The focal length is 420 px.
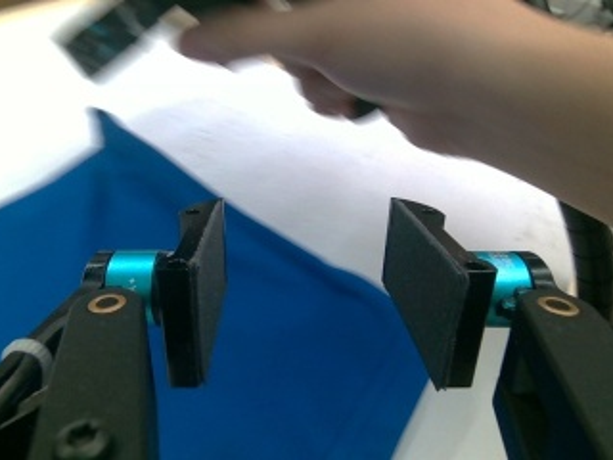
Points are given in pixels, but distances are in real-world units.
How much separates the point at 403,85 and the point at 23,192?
0.641 ft

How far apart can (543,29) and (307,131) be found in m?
0.191

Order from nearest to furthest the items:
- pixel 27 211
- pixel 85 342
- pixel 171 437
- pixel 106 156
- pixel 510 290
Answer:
pixel 85 342
pixel 510 290
pixel 171 437
pixel 27 211
pixel 106 156

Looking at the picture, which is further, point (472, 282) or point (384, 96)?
point (384, 96)

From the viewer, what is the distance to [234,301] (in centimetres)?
19.3

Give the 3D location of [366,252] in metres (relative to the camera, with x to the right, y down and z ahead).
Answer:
(0.033, 0.012, 0.236)

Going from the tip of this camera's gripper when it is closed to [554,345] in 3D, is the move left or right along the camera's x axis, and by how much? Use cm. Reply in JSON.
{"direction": "right", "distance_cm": 3.7}

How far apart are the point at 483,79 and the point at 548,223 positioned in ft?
0.579

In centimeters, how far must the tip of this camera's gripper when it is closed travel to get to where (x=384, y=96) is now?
7.6

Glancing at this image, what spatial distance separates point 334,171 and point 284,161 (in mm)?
34

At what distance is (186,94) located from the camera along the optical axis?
320 mm

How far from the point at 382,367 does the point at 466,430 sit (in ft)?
0.129

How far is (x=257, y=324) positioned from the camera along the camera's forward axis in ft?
0.612

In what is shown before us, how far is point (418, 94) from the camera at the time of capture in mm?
152

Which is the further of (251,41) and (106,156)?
(106,156)

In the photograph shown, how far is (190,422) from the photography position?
0.505ft

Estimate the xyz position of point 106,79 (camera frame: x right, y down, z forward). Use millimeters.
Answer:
(-161, -121, 319)

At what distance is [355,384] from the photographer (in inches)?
6.92

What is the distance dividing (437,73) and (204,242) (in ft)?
0.334

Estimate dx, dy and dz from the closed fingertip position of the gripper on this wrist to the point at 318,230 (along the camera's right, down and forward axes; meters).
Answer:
(0.007, -0.001, 0.129)

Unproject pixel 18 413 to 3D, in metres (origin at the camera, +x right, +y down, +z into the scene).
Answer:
(-0.042, 0.027, 0.057)

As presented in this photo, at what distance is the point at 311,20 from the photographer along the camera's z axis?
0.496ft

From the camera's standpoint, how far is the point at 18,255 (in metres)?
0.183

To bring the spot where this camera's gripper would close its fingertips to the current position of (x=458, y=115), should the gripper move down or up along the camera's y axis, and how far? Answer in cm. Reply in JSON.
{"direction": "up", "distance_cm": 4.3}

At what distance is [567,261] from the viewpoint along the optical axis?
0.256 m

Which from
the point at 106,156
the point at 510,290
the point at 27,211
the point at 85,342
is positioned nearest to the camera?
the point at 85,342

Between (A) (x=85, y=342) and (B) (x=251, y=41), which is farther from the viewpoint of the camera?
(B) (x=251, y=41)
